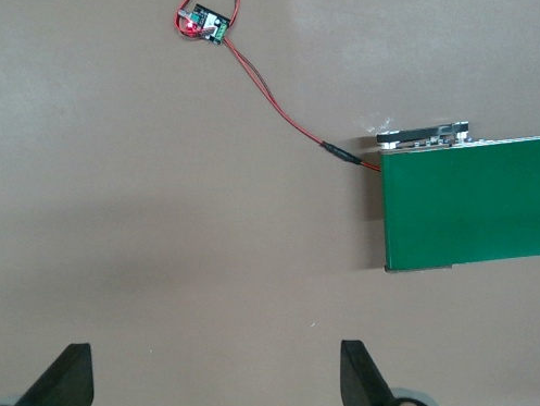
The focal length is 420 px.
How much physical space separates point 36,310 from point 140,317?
15.9 centimetres

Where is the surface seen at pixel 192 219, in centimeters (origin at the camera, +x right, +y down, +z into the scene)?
(-11.0, 2.3, 59.5)

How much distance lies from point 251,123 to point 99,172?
22.4cm

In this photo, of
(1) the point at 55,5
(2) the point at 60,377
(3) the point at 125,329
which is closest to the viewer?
(2) the point at 60,377

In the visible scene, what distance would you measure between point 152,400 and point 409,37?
64.8cm

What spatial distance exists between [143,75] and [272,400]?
20.41 inches

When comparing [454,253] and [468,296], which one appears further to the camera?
[468,296]

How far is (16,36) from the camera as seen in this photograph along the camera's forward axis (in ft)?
1.750

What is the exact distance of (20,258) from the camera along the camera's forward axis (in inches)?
23.57

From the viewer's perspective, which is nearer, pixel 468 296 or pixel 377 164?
pixel 377 164

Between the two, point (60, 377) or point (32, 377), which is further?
point (32, 377)

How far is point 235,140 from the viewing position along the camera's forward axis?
57.4cm

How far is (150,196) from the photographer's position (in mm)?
586

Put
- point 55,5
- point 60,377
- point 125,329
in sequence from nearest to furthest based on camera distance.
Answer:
point 60,377
point 55,5
point 125,329

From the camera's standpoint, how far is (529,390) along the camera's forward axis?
67.1 cm

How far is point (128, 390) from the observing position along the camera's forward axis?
2.134 feet

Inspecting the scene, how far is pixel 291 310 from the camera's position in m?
0.630

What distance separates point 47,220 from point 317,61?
440 mm

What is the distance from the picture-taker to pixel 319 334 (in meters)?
0.640

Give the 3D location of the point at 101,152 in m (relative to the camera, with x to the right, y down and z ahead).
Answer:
(-0.235, -0.070, 0.571)

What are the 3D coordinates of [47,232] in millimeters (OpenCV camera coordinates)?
(-323, 43, 592)

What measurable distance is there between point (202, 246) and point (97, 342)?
8.88 inches

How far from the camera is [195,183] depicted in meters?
0.585
